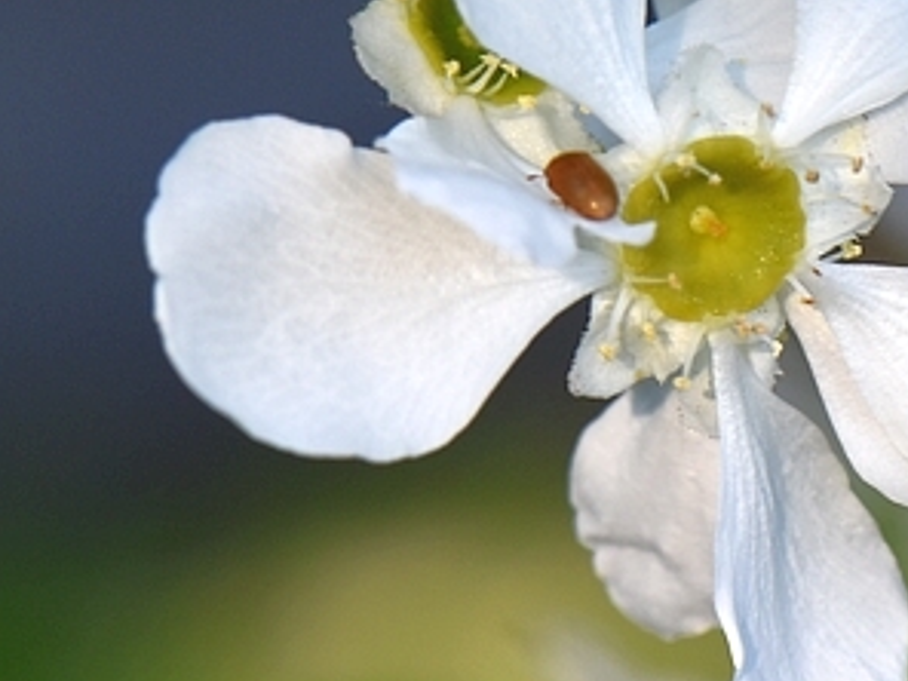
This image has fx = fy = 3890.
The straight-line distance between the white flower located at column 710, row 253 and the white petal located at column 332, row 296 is 1.9 cm.
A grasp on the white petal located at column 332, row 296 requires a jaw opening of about 1.4 cm.
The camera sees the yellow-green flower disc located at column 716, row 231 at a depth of 15.4 cm.
